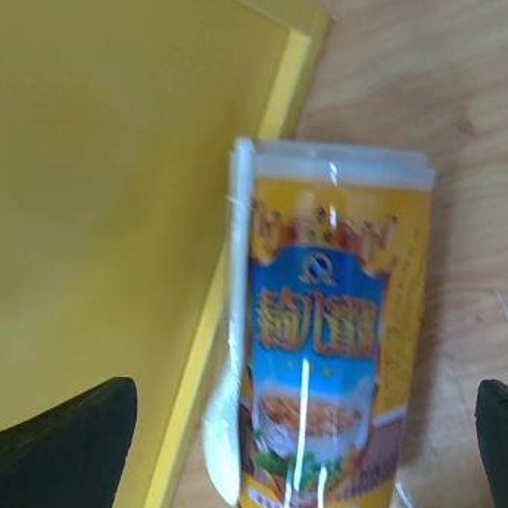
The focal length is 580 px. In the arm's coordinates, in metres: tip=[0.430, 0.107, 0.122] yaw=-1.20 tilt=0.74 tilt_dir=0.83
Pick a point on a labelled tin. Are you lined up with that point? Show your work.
Labelled tin: at (340, 217)
Spot straight below the gripper: (362, 350)
Offset right in the image ≈ -0.005 m
Offset up in the image ≈ 0.044 m
Image right, in the arm's axes = (cos(yaw), sin(yaw)) = (cos(-1.20), sin(-1.20)) = (0.362, -0.932)
Image up, in the arm's axes = (-sin(yaw), cos(yaw)) = (0.932, 0.362)
Move = offset right * image right + offset up * image up = -0.005 * (0.362, -0.932) + 0.044 * (0.932, 0.362) = (0.039, 0.021) m
Target = tip + move = (0.430, 0.107) + (0.039, 0.021) = (0.469, 0.128) m
Distance to move = sqrt(0.039^2 + 0.021^2) = 0.044 m
Lined up (within 0.02 m)? 0.044 >= 0.02, so no
